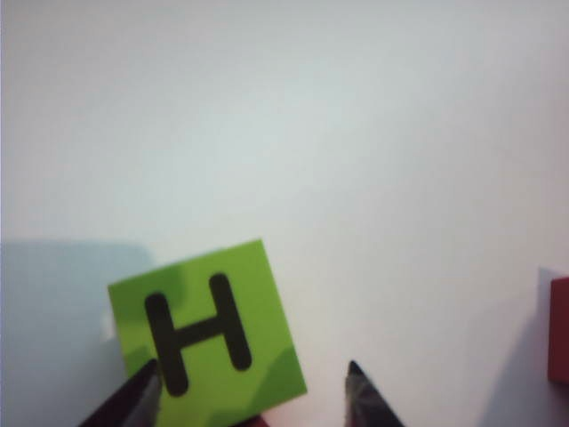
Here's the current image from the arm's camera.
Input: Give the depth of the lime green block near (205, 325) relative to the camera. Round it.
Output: 12 cm.
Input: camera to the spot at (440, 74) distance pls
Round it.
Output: Approximately 24 cm.
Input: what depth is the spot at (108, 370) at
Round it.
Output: It's about 16 cm away.
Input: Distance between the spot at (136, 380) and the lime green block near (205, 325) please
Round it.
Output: Estimated: 4 cm.
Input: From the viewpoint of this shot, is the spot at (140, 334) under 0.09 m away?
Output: No.
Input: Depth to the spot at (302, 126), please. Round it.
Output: It's roughly 21 cm from the lens.
